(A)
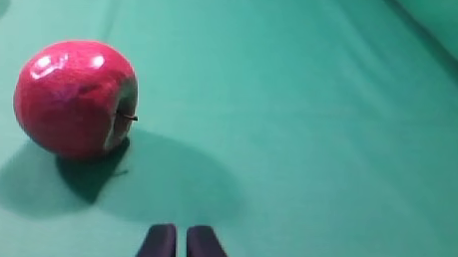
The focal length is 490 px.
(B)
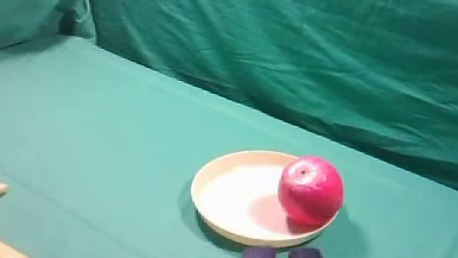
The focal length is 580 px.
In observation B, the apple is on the right.
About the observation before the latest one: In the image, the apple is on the left.
